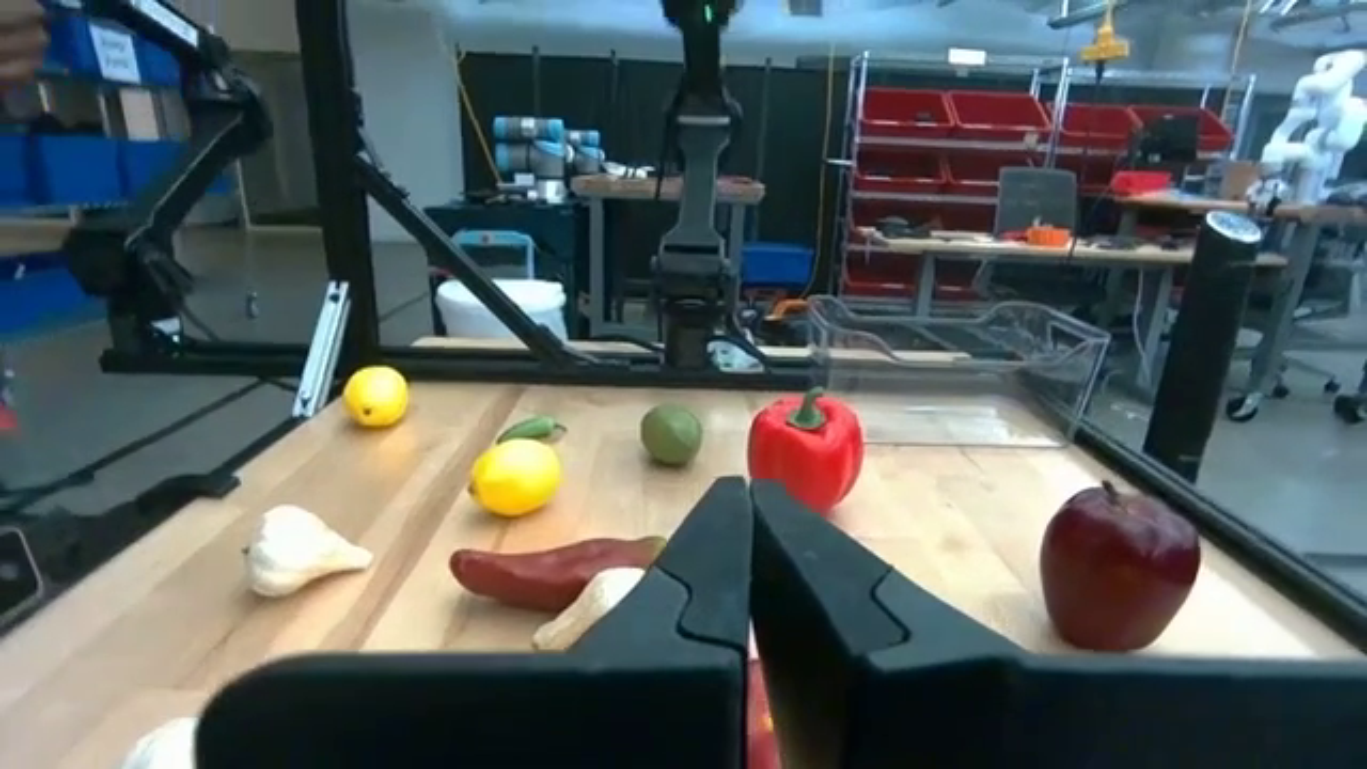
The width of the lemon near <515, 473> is 60 millimetres.
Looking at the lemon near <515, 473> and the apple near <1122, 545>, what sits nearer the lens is the apple.
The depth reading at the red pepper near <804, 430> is 479 millimetres.
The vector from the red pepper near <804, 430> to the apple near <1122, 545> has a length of 199 millimetres.
